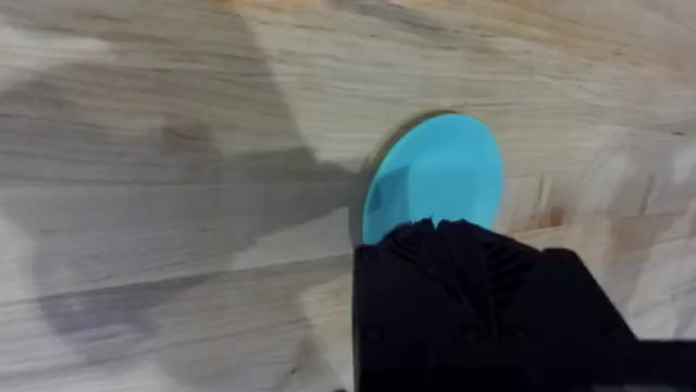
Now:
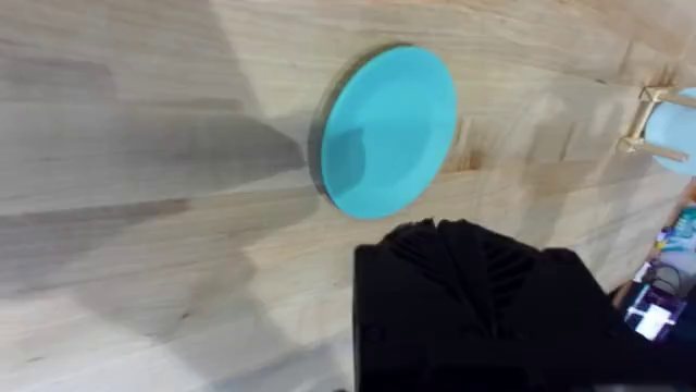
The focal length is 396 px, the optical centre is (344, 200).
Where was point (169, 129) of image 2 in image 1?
[295, 201]
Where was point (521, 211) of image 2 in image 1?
[603, 266]
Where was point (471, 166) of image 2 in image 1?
[552, 222]
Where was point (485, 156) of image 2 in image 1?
[565, 212]
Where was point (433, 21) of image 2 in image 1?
[517, 92]
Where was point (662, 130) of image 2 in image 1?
out of view
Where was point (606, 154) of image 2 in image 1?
[689, 204]
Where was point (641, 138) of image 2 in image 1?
out of view
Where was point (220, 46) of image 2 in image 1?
[340, 129]
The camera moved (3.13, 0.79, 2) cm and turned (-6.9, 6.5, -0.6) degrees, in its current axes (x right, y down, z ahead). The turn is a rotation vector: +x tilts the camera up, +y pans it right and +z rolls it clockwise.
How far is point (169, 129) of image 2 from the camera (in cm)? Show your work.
Match in image 1: (295, 201)
Lens distortion: small
Without the rotation = (295, 201) rotated by (6.9, -6.5, 0.6) degrees = (248, 152)
Parallax in x = 248 - 169 = 79 px
Pixels from centre = 248 - 344 = -96 px
Depth = (focal length * move right - pixels from centre * move ahead) / parallax = (396 * 3.13 - (-96) * 2) / 79 = (1239.48 - (-192)) / 79 = 1431.48 / 79 = 18.1 cm
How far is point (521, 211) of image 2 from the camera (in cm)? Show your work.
Match in image 1: (603, 266)
Lens distortion: small
Without the rotation = (603, 266) rotated by (6.9, -6.5, 0.6) degrees = (540, 217)
Parallax in x = 540 - 521 = 19 px
Pixels from centre = 540 - 344 = 196 px
Depth = (focal length * move right - pixels from centre * move ahead) / parallax = (396 * 3.13 - 196 * 2) / 19 = (1239.48 - 392) / 19 = 847.48 / 19 = 44.6 cm
